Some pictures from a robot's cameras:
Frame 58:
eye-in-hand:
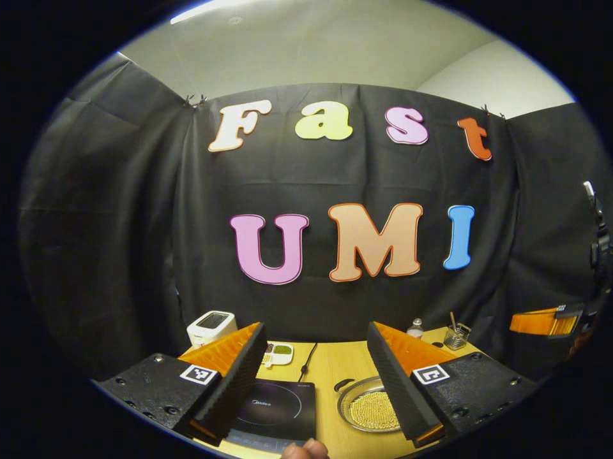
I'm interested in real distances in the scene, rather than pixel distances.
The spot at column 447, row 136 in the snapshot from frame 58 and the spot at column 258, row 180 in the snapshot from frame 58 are 80.0 cm apart.
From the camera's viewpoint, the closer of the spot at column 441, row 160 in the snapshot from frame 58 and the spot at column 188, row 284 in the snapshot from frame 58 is the spot at column 441, row 160 in the snapshot from frame 58.
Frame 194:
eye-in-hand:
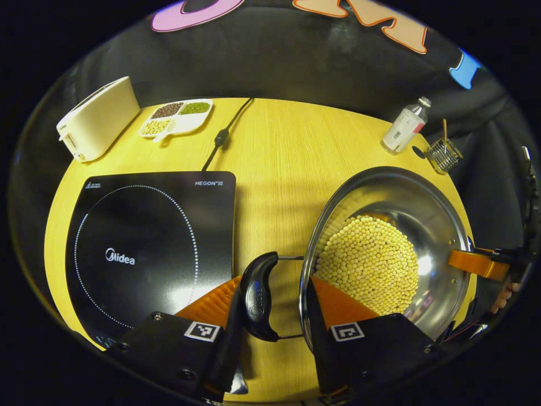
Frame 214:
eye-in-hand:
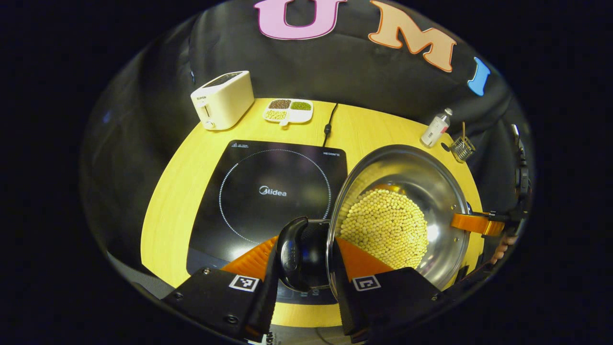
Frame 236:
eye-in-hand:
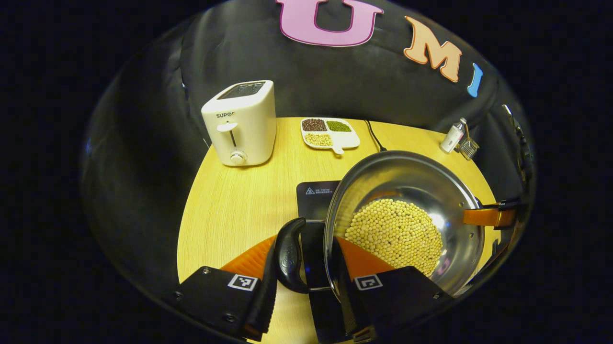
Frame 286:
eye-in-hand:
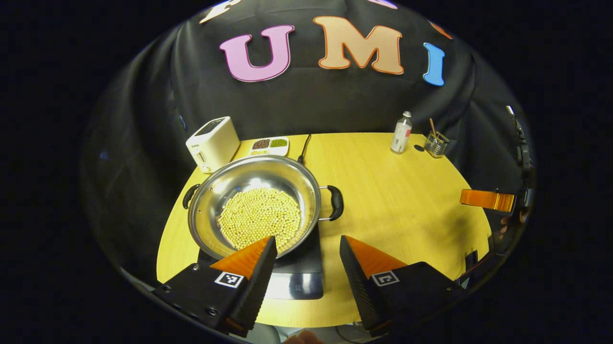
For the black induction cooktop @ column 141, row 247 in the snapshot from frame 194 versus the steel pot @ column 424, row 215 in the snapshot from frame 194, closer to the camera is the black induction cooktop.
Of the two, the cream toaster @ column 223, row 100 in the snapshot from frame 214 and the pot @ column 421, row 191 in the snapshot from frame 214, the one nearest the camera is the pot.
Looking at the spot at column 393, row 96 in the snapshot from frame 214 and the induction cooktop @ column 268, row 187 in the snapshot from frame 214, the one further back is the spot at column 393, row 96 in the snapshot from frame 214.
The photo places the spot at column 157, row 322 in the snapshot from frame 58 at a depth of 60.4 cm.
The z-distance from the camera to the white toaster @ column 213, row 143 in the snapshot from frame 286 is 43.2 cm.
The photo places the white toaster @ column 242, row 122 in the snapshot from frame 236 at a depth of 22.7 cm.
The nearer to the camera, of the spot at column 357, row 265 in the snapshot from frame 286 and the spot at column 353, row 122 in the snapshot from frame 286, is the spot at column 357, row 265 in the snapshot from frame 286.
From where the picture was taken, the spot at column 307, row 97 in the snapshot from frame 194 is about 38.5 cm away.
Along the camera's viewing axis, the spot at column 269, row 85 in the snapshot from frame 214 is 45.6 cm out.
